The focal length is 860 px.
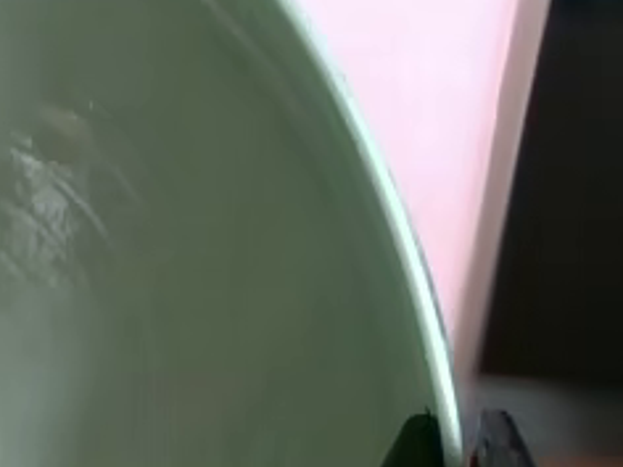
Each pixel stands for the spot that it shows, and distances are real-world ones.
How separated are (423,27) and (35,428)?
43.2 centimetres

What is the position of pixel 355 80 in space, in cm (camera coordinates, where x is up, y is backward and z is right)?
(10.4, -57.8, 3.1)

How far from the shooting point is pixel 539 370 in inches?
34.13

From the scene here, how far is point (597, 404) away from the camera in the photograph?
2.886 ft

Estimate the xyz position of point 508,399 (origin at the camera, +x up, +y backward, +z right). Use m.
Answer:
(-0.174, -0.890, 0.207)

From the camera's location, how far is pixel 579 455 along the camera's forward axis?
0.872m

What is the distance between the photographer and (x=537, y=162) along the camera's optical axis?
0.676m

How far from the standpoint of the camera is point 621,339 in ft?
2.675

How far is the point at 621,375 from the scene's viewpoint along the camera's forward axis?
85.4 centimetres

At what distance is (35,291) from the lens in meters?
0.151

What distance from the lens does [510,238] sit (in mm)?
726

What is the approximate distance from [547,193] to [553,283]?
11.1cm

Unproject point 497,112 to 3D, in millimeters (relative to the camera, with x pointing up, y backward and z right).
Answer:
(85, -586, 131)

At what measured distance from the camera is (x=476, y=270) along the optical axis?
2.333 feet

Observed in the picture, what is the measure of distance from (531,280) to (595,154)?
6.15 inches
